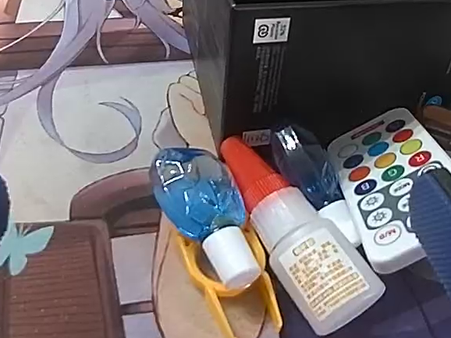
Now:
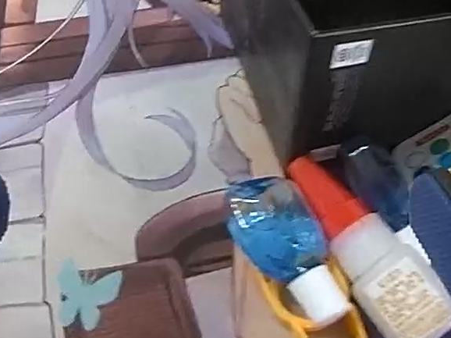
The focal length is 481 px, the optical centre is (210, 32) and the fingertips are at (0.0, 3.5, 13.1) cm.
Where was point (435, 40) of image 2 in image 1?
[360, 27]
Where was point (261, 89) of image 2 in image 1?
[205, 83]
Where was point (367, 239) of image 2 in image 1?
[283, 209]
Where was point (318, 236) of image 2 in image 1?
[239, 205]
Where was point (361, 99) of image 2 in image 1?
[287, 80]
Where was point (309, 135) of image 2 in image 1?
[240, 117]
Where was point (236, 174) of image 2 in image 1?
[170, 147]
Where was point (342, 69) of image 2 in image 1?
[264, 45]
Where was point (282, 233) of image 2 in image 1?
[199, 192]
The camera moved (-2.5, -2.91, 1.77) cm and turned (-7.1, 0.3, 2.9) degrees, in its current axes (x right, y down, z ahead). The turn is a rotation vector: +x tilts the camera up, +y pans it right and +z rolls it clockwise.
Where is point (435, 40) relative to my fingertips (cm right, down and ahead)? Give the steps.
Same point in image 1: (360, 27)
Lens distortion: too large to triangulate
Depth ≈ 15.7 cm
Right of the camera ≈ 7.9 cm
Down from the camera ≈ 0.3 cm
Offset = (right, down, depth) − fingertips = (7.9, 0.3, 15.7) − (0.0, 3.5, 13.1) = (7.9, -3.2, 2.6) cm
Would the fingertips close on that exact spot? no
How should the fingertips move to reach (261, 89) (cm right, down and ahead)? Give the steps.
Same point in image 1: (205, 83)
Lens distortion: small
With the camera's turn undone = (205, 83) rotated by (7.1, -0.3, -2.9) degrees = (204, 23)
Shift in y = 23 − 89 = -66 px
Pixels from centre = 23 − 32 = -9 px
Depth = (focal length × move down − pixels from centre × move ahead) ÷ shift = (481 × (-2.91) − (-9) × 1.77) ÷ (-66) = (-1399.71 − (-15.93)) ÷ (-66) = -1383.78 ÷ (-66) = 21.0 cm
Right of the camera = (x − centre x) × depth ÷ focal length = (261 − 210) × 21.0 ÷ 481 = 2.2 cm
Down from the camera = (y − centre y) × depth ÷ focal length = (89 − 32) × 21.0 ÷ 481 = 2.5 cm
Offset = (right, down, depth) − fingertips = (2.2, 2.5, 21.0) − (0.0, 3.5, 13.1) = (2.2, -1.0, 7.9) cm
Would the fingertips close on that exact spot? no
